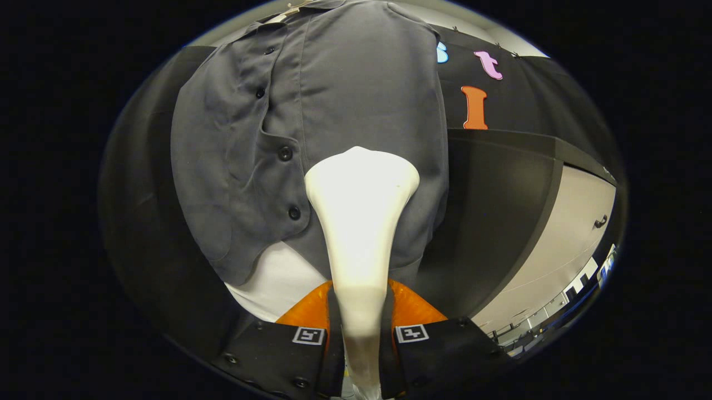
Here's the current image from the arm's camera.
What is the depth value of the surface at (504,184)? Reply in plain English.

The surface at (504,184) sits 4.5 inches from the camera.

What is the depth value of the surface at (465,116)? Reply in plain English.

The surface at (465,116) sits 29.3 inches from the camera.

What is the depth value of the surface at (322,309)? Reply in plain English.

The surface at (322,309) sits 3.6 inches from the camera.

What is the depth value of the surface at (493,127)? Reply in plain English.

The surface at (493,127) sits 28.8 inches from the camera.

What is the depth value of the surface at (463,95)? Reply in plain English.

The surface at (463,95) sits 26.9 inches from the camera.

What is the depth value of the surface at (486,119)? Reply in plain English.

The surface at (486,119) sits 28.4 inches from the camera.

